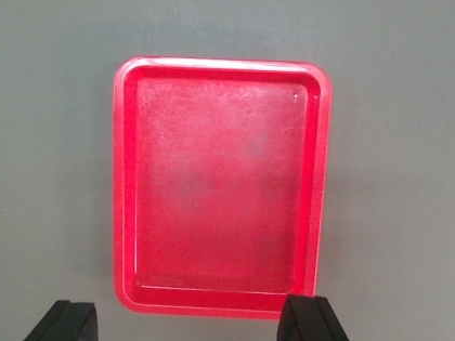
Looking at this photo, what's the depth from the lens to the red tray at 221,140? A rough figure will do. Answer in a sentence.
In this image, the depth of the red tray at 221,140 is roughly 22 inches.
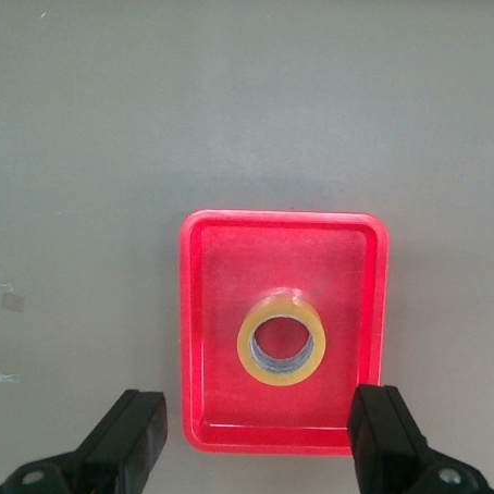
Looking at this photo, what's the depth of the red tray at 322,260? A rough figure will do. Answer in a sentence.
In this image, the depth of the red tray at 322,260 is roughly 22 inches.
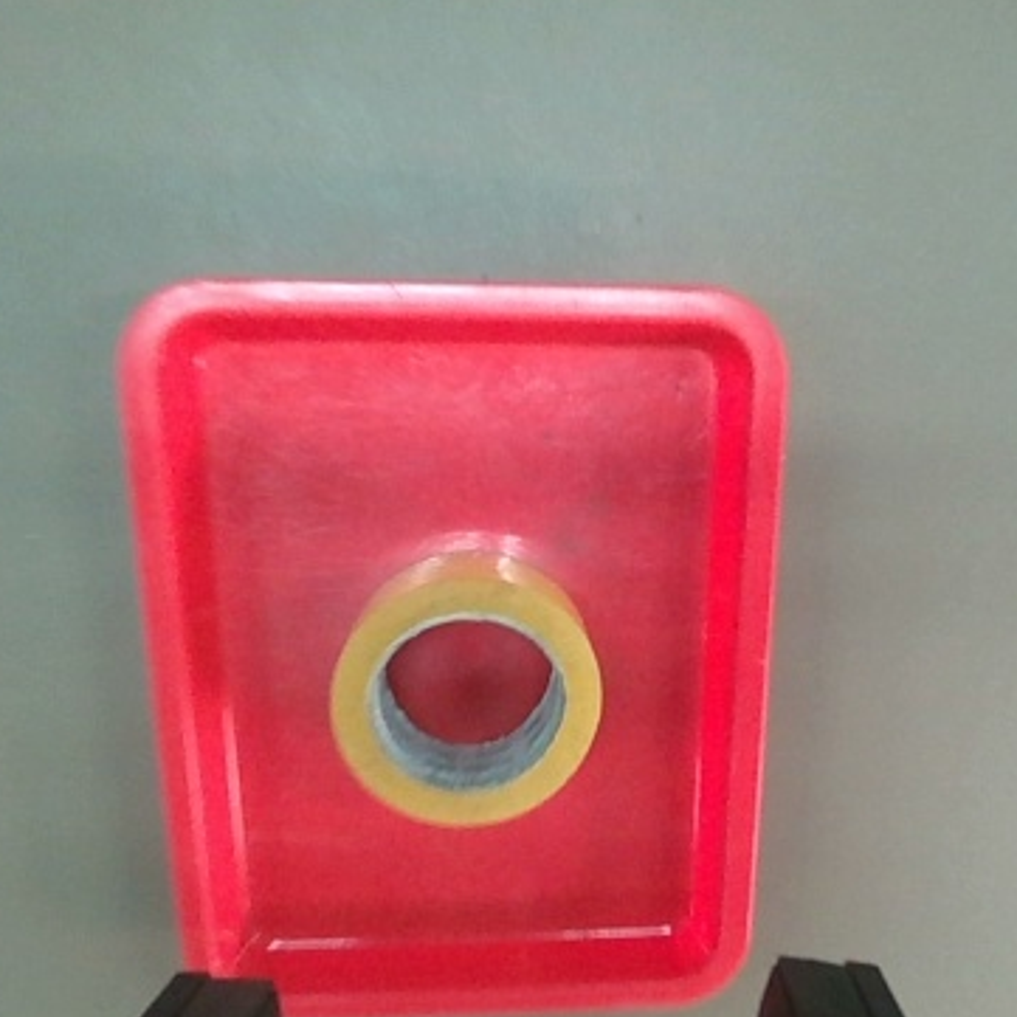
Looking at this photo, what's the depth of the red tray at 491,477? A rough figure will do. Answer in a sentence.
In this image, the depth of the red tray at 491,477 is roughly 19 inches.
